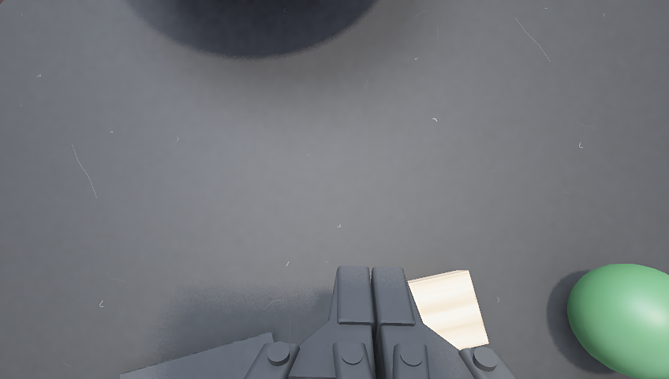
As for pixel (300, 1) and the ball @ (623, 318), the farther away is pixel (300, 1).
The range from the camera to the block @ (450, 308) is 142 mm.
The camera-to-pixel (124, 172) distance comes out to 166 mm.
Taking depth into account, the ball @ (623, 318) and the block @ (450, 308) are 58 mm apart.
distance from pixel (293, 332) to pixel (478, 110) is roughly 141 mm
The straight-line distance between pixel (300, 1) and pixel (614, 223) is 196 mm.
